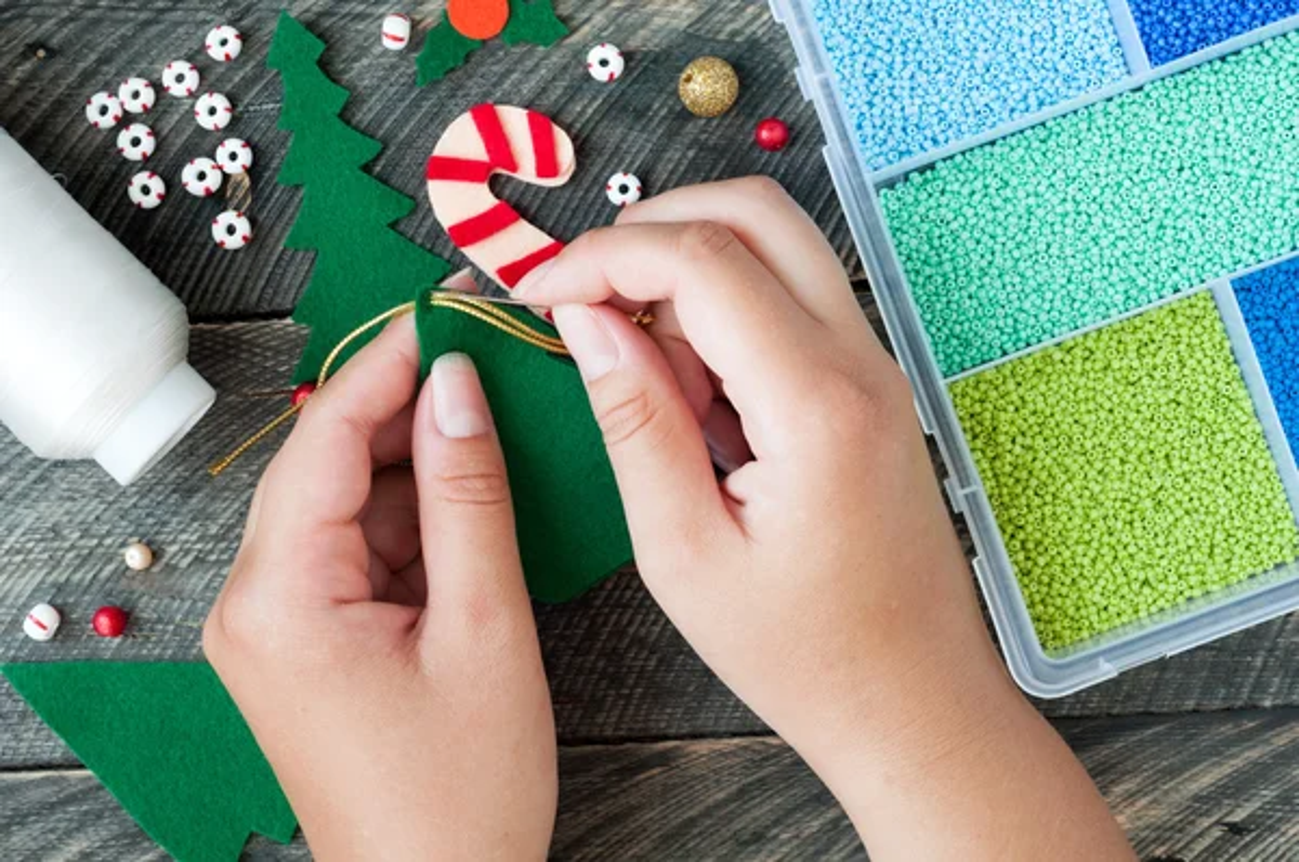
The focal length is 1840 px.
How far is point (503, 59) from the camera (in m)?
0.480
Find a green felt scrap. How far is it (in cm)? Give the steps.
Location: (340, 209)
Edge pixels: (293, 18), (366, 338)
Apparent size = sqrt((366 - 293)^2 + (338 - 18)^2) = 328 px
Real size ≈ 8.5 cm
Distance from the camera = focal length * real size / apparent size = 1840 * 8.5 / 328 = 47.7 cm
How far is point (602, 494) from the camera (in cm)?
45.9
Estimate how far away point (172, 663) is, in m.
0.475
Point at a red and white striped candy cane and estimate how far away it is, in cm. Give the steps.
Location: (477, 202)
Edge pixels: (494, 278), (501, 105)
Apparent size = sqrt((501 - 494)^2 + (278 - 105)^2) = 173 px
Real size ≈ 4.5 cm
Distance from the camera = focal length * real size / apparent size = 1840 * 4.5 / 173 = 47.9 cm
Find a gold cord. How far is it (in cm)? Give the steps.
Location: (399, 310)
Edge pixels: (208, 471), (650, 315)
Apparent size = sqrt((650 - 208)^2 + (471 - 315)^2) = 469 px
Real size ≈ 11.0 cm
Distance from the camera = focal length * real size / apparent size = 1840 * 11.0 / 469 = 43.2 cm
